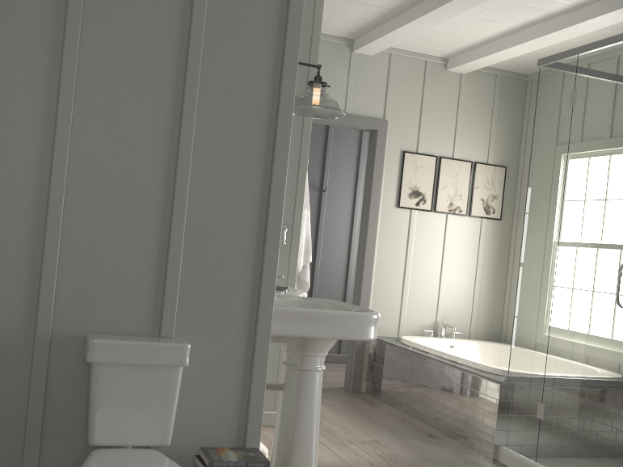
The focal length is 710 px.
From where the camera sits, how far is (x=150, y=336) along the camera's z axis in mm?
2369

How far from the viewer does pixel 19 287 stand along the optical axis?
2.21 m

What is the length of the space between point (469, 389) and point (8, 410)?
9.92ft

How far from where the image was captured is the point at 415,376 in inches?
200

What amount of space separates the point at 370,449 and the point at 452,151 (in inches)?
111

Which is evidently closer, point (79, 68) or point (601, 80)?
point (79, 68)

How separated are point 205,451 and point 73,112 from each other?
120 cm

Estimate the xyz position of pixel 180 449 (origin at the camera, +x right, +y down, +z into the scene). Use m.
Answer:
(-0.45, 0.74, 2.41)

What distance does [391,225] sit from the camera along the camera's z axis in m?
5.84

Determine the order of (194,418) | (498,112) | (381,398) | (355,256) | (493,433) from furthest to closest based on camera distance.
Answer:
(355,256) > (498,112) > (381,398) > (493,433) > (194,418)

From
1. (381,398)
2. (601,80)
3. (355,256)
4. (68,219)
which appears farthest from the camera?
(355,256)

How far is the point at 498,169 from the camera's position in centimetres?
618

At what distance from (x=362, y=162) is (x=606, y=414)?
4.05 metres

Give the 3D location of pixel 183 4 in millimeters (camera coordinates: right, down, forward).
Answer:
(-428, -768, 2388)

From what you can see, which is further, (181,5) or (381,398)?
(381,398)

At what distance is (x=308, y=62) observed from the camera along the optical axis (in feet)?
14.6

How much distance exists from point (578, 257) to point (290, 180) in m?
1.69

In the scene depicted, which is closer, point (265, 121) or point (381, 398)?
point (265, 121)

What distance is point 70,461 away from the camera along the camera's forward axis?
2.28 meters

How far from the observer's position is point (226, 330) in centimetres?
247

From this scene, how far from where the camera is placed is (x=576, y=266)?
3836mm

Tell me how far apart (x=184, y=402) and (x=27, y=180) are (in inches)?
35.5

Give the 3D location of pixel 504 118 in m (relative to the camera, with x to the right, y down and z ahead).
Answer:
(1.64, -0.98, 6.21)
